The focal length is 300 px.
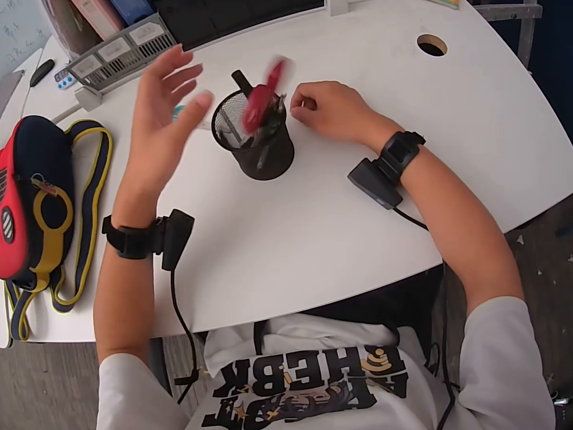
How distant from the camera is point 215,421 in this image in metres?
0.25

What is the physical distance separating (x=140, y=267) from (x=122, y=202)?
3.14 inches

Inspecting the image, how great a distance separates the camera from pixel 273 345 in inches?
15.11

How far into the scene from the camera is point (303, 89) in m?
0.37

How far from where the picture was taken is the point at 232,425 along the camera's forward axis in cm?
24.9

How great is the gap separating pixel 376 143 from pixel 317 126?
8.3 centimetres

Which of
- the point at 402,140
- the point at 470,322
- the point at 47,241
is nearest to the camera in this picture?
the point at 470,322

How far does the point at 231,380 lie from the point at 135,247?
21.6cm

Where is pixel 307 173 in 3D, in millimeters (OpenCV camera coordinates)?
(28, -56, 399)

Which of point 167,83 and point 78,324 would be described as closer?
point 167,83

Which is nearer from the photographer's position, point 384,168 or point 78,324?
point 384,168

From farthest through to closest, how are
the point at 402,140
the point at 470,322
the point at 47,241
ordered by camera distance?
the point at 47,241, the point at 402,140, the point at 470,322

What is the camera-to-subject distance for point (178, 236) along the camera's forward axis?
31.0 cm

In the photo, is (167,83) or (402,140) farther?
(402,140)

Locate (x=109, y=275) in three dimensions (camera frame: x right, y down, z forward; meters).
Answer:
(-0.191, 0.070, 0.278)

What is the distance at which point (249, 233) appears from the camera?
1.267 feet

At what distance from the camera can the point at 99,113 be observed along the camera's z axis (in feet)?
1.61

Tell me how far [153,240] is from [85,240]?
0.723ft

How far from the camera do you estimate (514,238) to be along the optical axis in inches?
37.74

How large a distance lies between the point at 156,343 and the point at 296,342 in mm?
216

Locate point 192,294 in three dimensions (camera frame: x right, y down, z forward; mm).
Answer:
(-125, 109, 375)

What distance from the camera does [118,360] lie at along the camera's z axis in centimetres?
26.9

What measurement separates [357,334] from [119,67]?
63.6 cm
